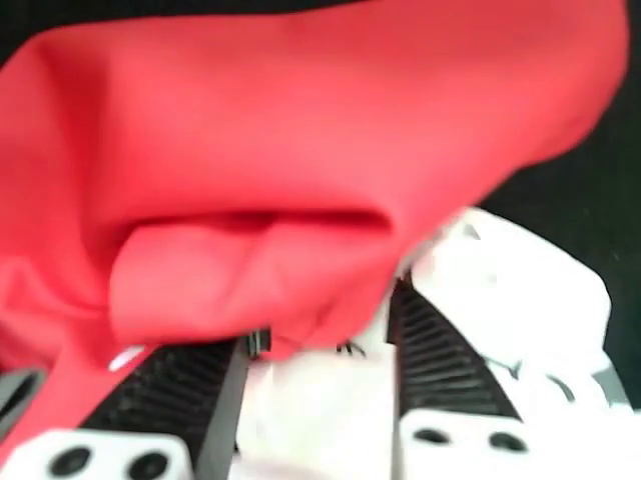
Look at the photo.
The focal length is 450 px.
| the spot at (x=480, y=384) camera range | 8.8 centimetres |
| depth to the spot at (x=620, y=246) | 13.9 centimetres |
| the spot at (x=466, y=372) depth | 9.1 centimetres |
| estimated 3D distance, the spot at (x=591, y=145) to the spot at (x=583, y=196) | 1.5 centimetres |
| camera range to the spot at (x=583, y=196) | 13.7 centimetres |
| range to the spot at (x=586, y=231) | 13.9 centimetres |
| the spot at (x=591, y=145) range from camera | 13.3 centimetres |
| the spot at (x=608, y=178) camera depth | 13.5 centimetres |
